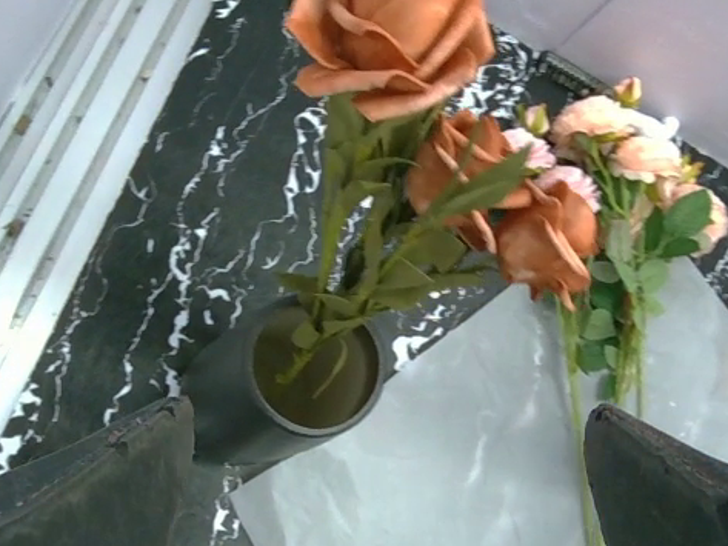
From the viewpoint of someone facing the lens, which side is the vase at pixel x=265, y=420 on when compared to the peach rose at pixel x=387, y=22, left or right?
right
Scanning the gripper right-to-left across the camera view, does it line up with the vase after or before crossing where it is now?
after
When a scanner sweeps this picture from top to bottom, does it reach the vase earlier than the peach rose at pixel x=387, y=22?
no
If each object's y is its pixel distance from the top edge of the image, which is nearer zero, the vase or the peach rose at pixel x=387, y=22?
the peach rose
Flicking between left and right images of a stereo camera here, which would appear to jump less: the vase or the peach rose at pixel x=387, y=22?
the vase
